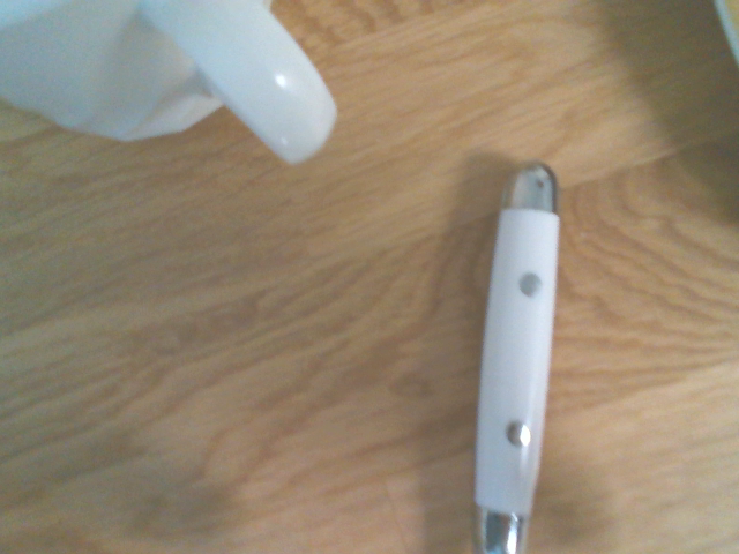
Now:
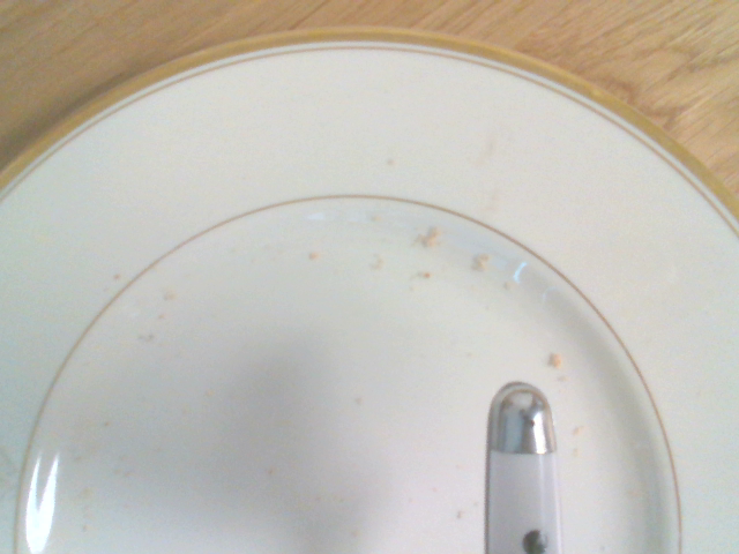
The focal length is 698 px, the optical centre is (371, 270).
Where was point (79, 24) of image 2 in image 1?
out of view
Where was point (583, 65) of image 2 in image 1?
out of view
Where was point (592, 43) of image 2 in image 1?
out of view
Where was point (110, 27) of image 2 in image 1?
out of view
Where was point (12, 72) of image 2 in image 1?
out of view
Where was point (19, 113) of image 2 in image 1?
out of view
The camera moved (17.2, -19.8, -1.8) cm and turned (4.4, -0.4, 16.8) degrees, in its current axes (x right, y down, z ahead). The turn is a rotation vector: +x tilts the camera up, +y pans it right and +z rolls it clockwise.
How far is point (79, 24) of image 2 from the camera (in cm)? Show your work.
Same point in image 1: out of view, so can't triangulate
Depth ≈ 19.0 cm
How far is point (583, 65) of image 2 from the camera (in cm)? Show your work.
Same point in image 1: out of view, so can't triangulate
Depth ≈ 19.6 cm
